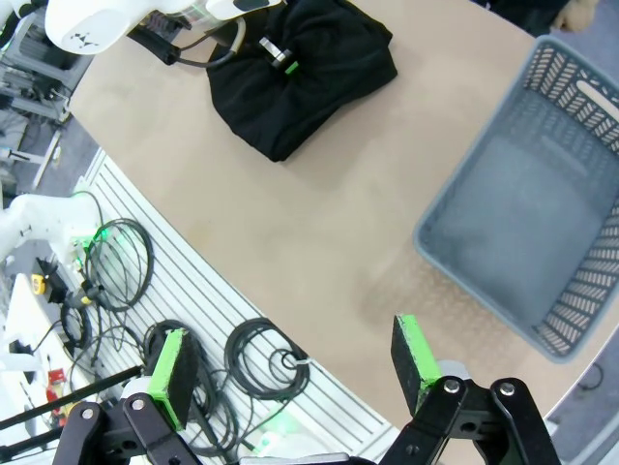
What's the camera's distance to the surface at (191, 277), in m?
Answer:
0.741
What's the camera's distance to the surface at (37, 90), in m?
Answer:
1.774
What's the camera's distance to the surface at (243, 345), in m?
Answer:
0.691
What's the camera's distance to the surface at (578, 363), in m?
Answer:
0.367
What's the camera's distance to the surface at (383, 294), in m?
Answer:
0.466
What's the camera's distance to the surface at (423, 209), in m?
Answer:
0.451
